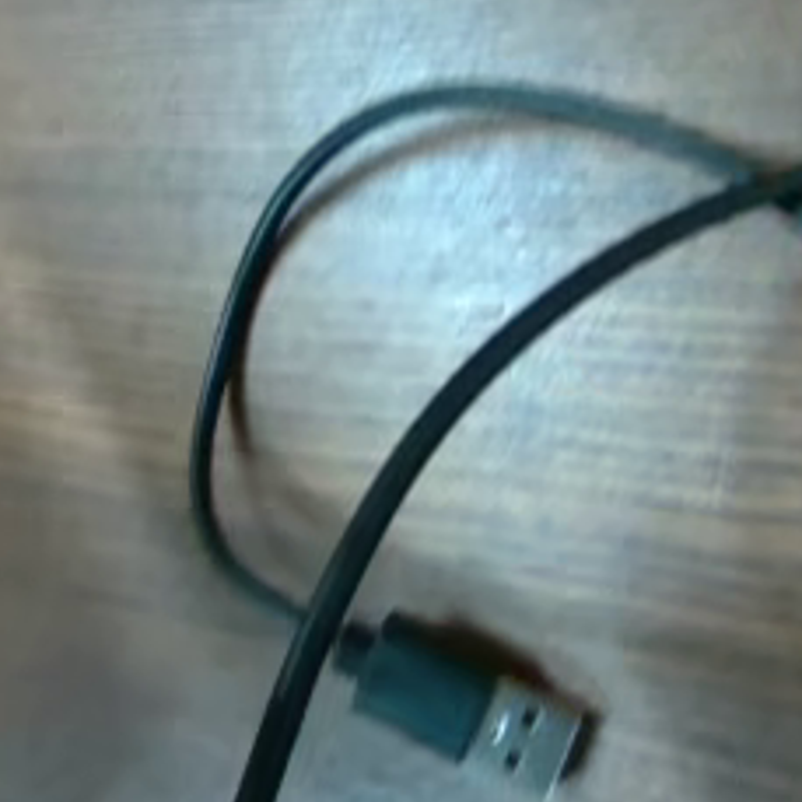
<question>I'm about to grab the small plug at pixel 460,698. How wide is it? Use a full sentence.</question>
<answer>The span of the small plug at pixel 460,698 from edge to edge is 0.6 in.</answer>
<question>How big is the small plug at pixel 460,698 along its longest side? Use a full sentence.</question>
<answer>The length of the small plug at pixel 460,698 is about 1.5 in.</answer>
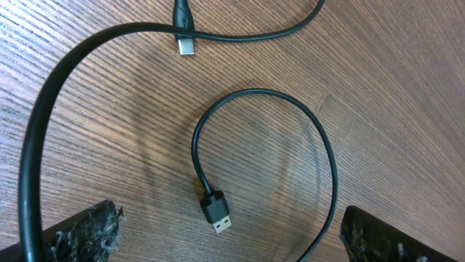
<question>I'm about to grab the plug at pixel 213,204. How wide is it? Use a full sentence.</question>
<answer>The span of the plug at pixel 213,204 from edge to edge is 0.6 in.</answer>
